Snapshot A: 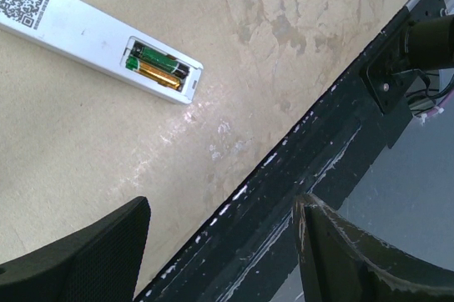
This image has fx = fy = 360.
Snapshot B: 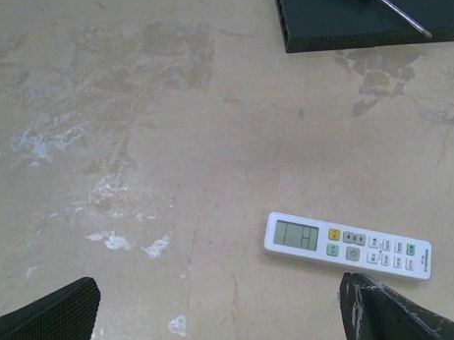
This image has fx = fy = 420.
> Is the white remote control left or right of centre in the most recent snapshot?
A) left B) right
B)
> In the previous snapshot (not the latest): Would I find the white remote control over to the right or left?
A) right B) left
B)
